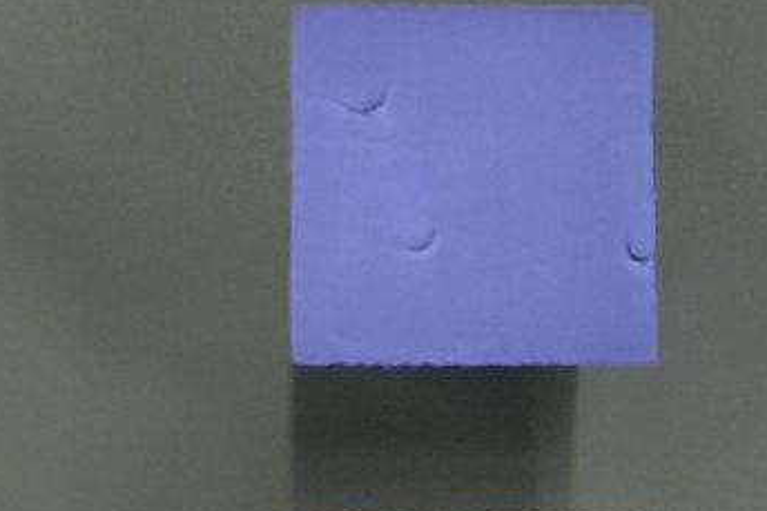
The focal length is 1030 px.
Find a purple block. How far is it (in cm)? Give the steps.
Position in the image: (476, 199)
Edge pixels: (293, 185), (652, 185)
Apparent size = 652 - 293 = 359 px
Actual size ≈ 6.0 cm
Distance = focal length · actual size / apparent size = 1030 · 6.0 / 359 = 17.2 cm
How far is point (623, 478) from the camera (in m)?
0.230
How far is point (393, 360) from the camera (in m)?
0.170
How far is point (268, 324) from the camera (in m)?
0.230
